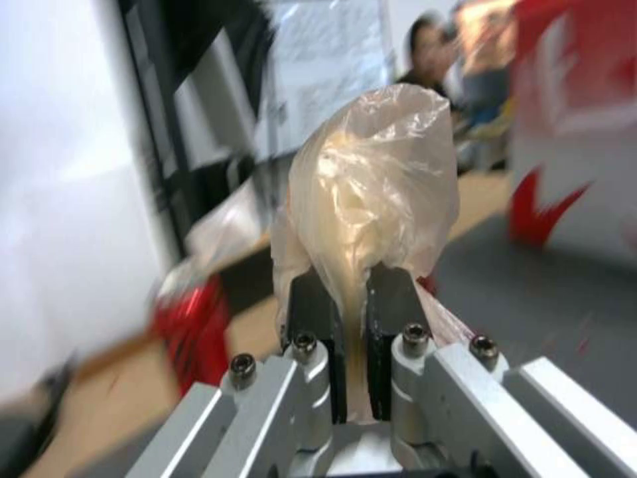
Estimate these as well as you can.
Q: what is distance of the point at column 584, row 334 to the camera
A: Around 34.4 cm
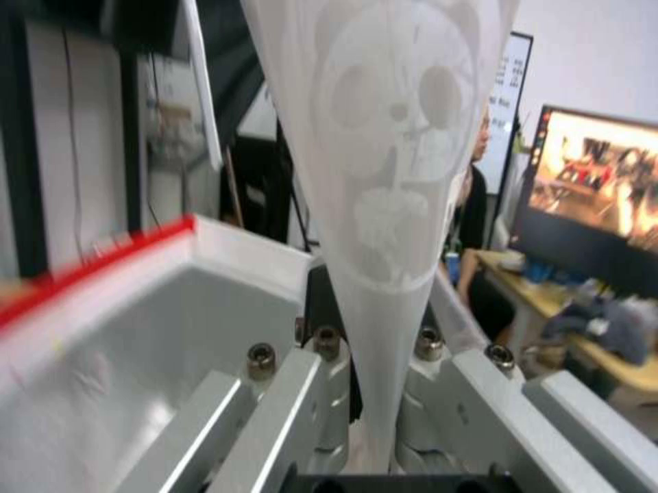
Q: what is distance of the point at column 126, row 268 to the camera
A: Around 21.9 cm
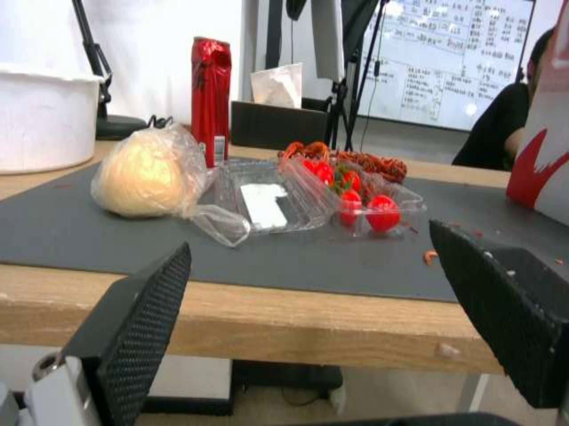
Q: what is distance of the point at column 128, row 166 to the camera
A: Around 25.6 cm
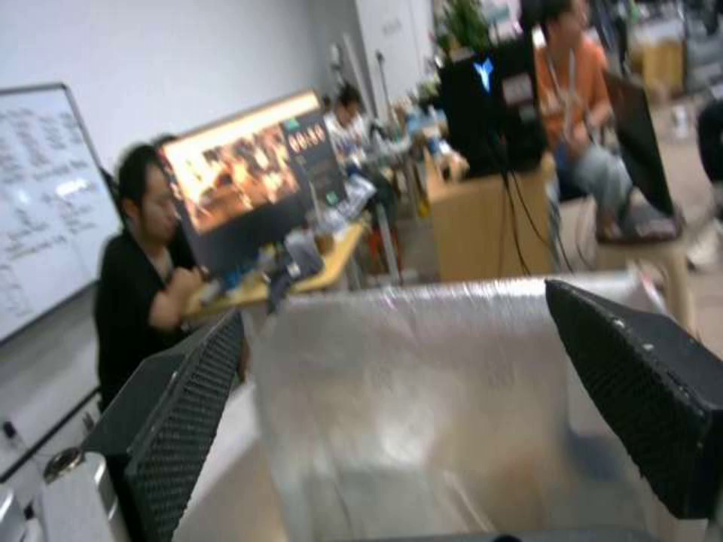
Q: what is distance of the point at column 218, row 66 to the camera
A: Around 345.8 cm
